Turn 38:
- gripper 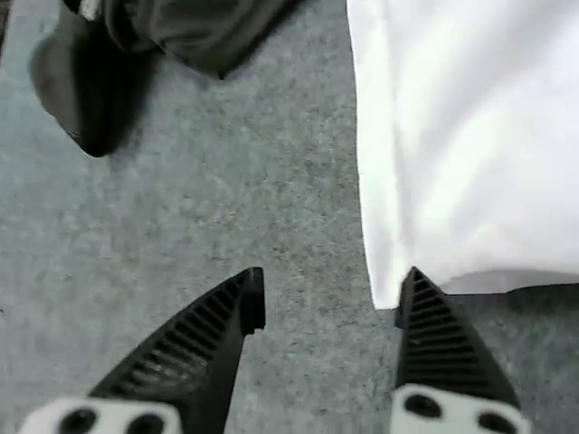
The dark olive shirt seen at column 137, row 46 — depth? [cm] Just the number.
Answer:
28.1
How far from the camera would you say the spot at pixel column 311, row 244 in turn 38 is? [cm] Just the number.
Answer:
20.5
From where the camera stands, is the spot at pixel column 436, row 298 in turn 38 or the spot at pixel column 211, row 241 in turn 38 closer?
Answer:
spot at pixel column 436, row 298 in turn 38
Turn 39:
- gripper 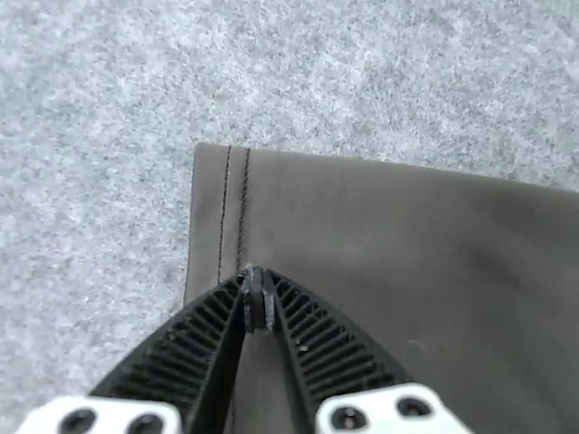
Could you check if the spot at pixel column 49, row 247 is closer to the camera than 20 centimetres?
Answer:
yes
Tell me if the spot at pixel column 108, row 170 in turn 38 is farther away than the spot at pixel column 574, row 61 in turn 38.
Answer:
yes
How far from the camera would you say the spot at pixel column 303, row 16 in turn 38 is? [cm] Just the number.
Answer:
22.0
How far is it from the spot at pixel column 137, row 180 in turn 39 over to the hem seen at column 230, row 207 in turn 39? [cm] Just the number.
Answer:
3.7
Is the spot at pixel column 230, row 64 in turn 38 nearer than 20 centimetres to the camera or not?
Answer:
no
